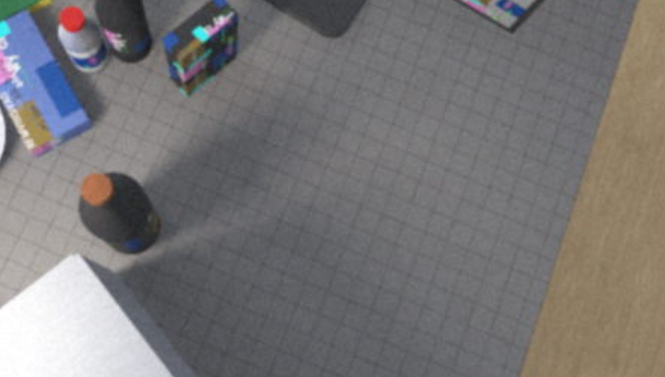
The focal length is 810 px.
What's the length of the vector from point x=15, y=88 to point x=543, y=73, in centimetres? Looks like 73.6 centimetres.
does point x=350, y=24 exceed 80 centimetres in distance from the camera yes
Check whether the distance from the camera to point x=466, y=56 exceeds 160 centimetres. no
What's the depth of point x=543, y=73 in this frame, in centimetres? Close to 117.8 centimetres.
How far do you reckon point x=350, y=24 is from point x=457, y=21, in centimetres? ~15.7 centimetres
